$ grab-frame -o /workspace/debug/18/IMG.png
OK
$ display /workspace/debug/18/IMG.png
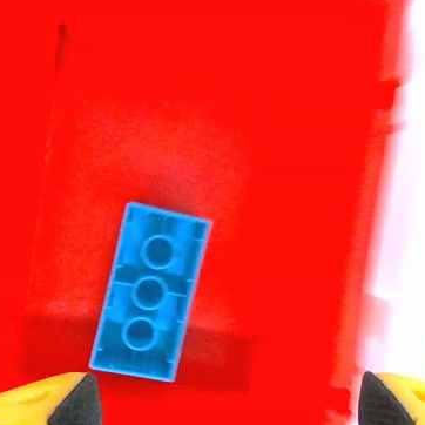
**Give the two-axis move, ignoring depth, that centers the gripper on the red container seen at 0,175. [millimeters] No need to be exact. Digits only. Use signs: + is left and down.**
[68, -25]

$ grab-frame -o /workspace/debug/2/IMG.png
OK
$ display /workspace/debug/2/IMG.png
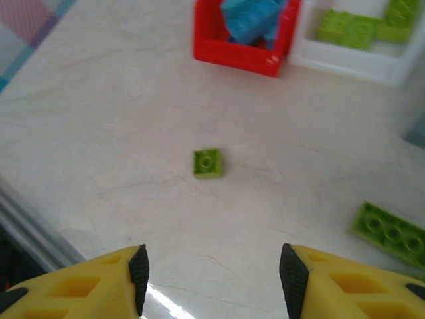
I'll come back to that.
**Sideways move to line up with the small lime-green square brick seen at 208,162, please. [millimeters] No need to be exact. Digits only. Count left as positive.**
4

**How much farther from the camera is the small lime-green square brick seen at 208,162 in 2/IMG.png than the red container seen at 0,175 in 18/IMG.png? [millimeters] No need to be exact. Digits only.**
169

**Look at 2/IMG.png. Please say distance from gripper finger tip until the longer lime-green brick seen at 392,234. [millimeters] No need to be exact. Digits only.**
217

